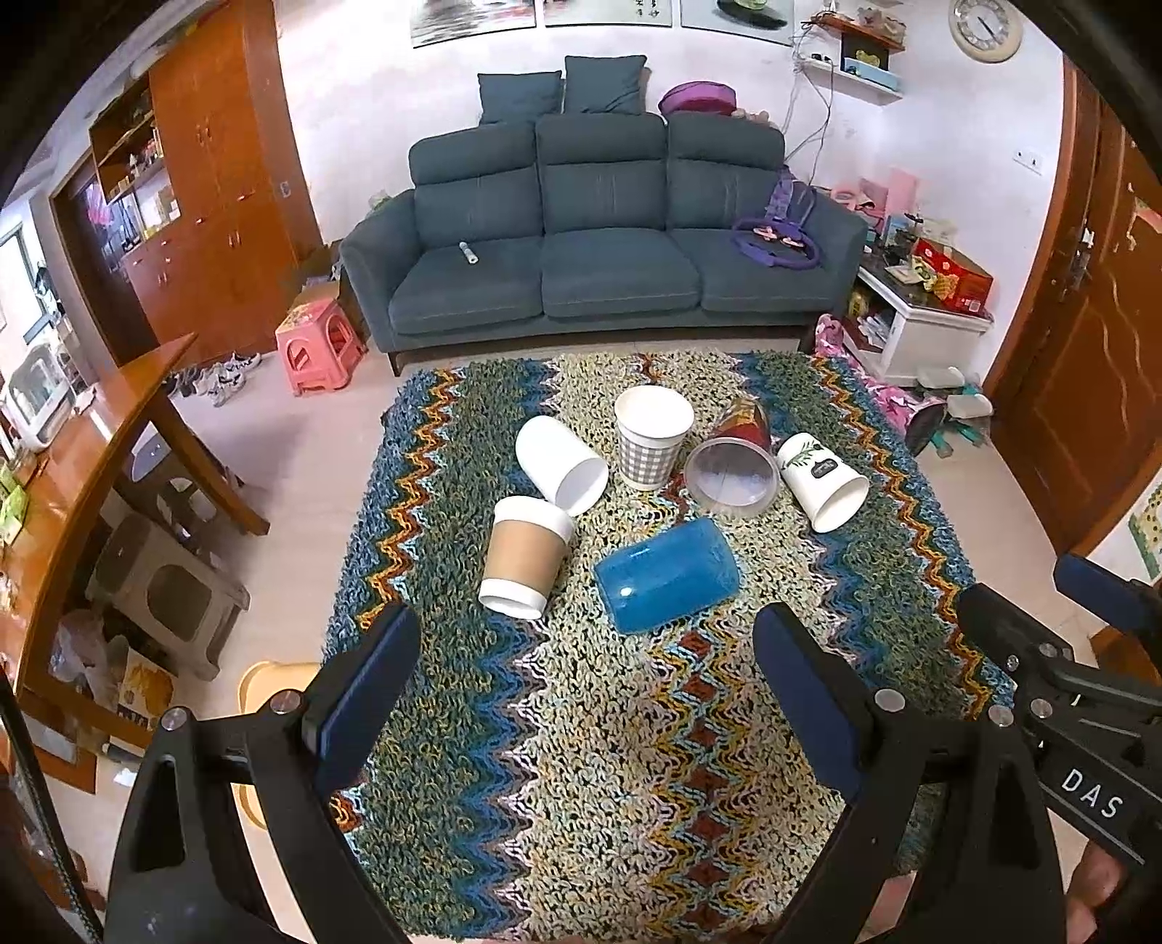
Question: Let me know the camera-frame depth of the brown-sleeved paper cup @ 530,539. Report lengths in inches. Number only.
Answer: 13.4

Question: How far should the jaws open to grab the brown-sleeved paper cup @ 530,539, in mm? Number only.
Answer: 57

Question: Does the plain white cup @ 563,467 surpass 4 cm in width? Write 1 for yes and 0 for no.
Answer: 1

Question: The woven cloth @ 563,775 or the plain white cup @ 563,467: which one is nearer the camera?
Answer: woven cloth

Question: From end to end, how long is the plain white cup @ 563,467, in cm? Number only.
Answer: 9.9

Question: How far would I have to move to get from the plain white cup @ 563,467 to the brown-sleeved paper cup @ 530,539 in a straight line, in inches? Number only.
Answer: 3.0

